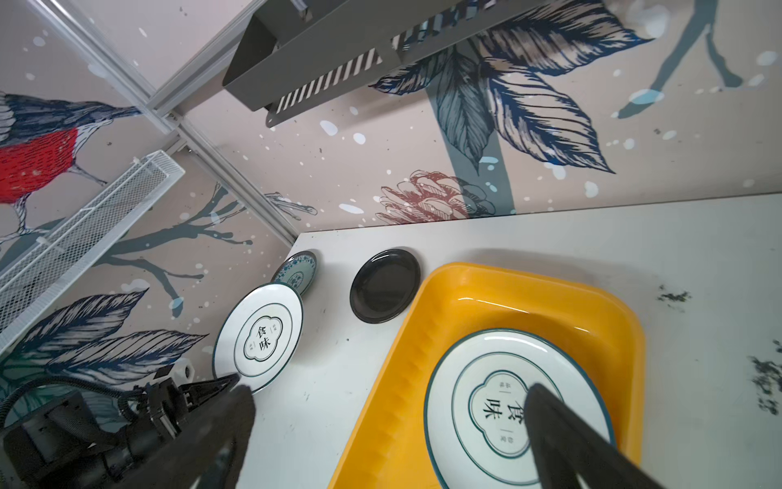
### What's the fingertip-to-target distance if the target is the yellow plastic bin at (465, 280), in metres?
0.33

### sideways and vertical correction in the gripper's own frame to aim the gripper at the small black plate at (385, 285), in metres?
left 0.01, down 0.22

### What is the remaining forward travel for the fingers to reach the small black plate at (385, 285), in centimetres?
38

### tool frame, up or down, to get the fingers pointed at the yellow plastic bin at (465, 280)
down

